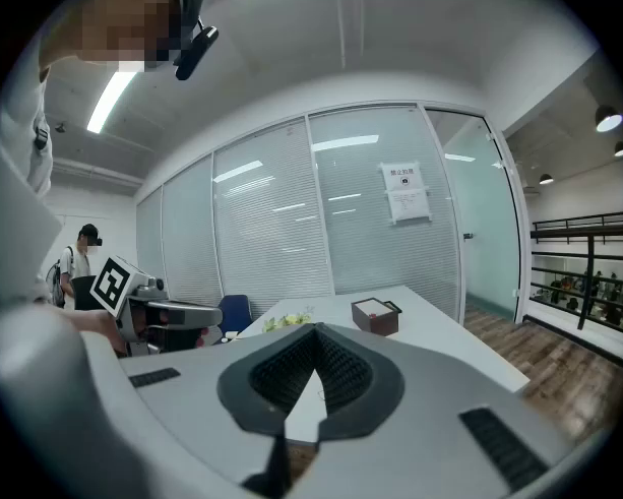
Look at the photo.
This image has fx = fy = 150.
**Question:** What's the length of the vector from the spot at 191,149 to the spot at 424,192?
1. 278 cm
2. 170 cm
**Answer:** 1. 278 cm

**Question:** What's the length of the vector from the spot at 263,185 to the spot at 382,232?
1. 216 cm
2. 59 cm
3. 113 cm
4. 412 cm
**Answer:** 3. 113 cm

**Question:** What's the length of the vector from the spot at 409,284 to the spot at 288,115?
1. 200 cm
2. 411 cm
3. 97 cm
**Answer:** 1. 200 cm

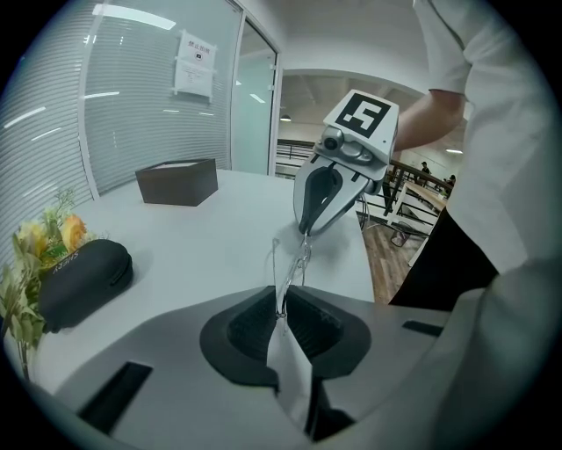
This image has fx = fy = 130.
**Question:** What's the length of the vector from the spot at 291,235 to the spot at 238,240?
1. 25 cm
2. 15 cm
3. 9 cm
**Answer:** 3. 9 cm

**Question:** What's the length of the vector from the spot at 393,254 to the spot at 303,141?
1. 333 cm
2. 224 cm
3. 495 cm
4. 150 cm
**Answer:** 2. 224 cm

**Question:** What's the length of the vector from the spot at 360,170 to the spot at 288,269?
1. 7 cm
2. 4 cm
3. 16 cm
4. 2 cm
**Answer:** 3. 16 cm

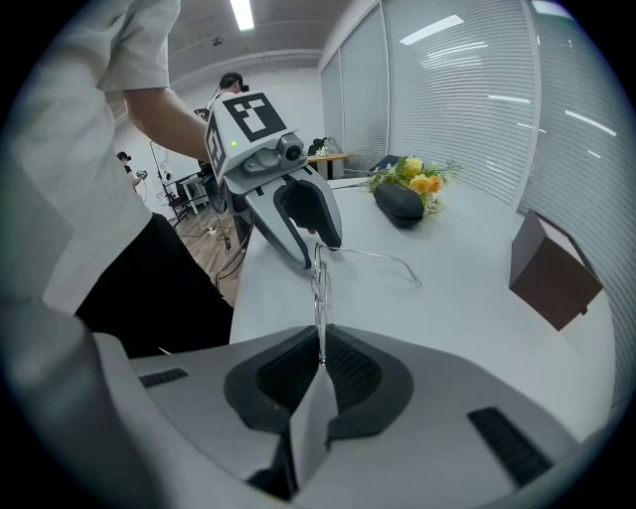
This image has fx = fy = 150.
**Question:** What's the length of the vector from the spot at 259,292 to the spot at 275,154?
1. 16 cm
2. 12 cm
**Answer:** 1. 16 cm

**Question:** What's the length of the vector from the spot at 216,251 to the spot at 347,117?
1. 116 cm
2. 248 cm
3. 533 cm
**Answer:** 2. 248 cm

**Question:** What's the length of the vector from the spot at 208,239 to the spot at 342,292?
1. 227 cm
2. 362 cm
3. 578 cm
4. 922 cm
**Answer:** 1. 227 cm

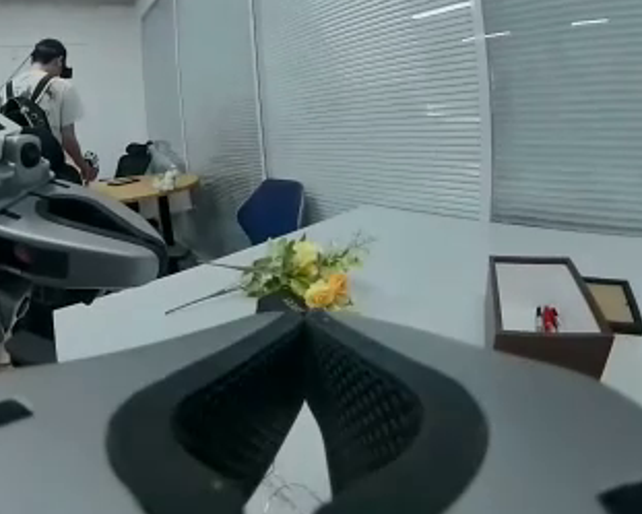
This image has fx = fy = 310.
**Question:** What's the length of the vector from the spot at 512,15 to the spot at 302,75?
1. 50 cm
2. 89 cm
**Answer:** 2. 89 cm

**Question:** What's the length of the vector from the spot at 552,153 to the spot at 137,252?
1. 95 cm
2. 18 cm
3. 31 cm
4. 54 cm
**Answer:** 1. 95 cm

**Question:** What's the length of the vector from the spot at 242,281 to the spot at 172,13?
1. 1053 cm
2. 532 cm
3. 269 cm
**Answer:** 3. 269 cm

